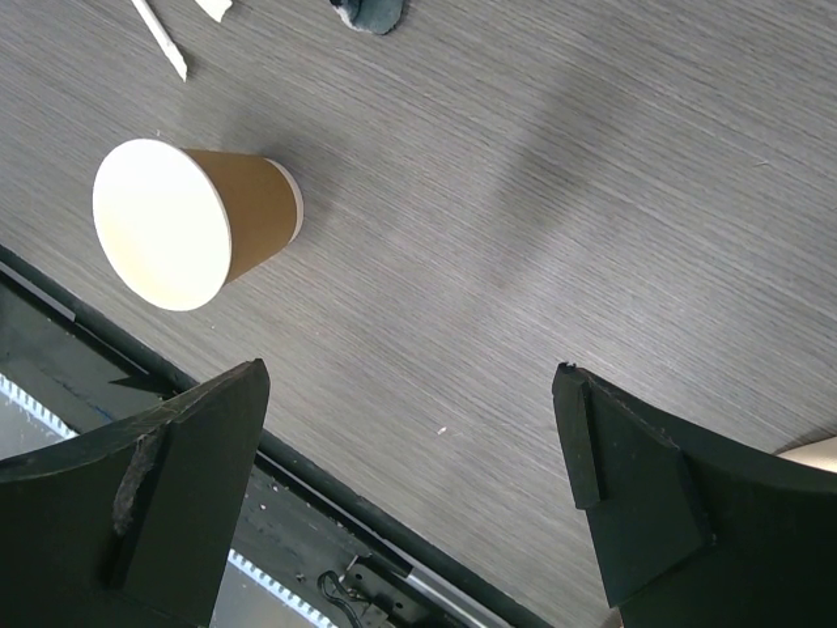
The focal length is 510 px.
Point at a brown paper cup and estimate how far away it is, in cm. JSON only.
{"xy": [187, 219], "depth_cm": 25.2}
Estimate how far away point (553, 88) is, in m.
0.262
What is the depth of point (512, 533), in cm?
36.5
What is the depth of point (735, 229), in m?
0.255
